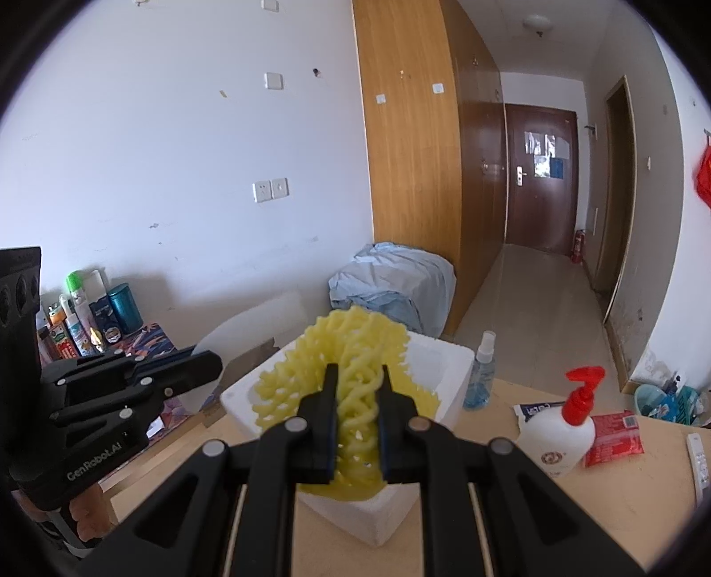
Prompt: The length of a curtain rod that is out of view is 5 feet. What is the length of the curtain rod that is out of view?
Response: The curtain rod is 5 feet long.

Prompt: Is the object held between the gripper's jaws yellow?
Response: Yes, the object held between the jaws is yellow.

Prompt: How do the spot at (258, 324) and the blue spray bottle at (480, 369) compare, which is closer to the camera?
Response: The spot at (258, 324)

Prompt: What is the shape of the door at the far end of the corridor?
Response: Rectangular

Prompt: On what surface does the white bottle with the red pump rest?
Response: The bottle rests on a light brown tabletop.

